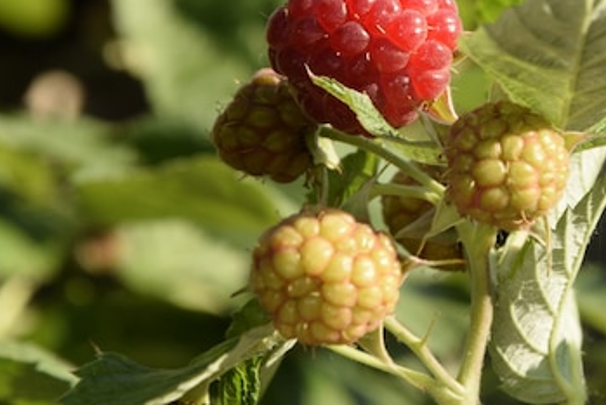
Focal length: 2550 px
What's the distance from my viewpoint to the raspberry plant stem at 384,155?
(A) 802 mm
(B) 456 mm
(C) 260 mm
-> (C) 260 mm
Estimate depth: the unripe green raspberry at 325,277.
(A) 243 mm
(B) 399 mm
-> (A) 243 mm
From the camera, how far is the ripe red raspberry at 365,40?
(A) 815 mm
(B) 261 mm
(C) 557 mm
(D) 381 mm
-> (B) 261 mm
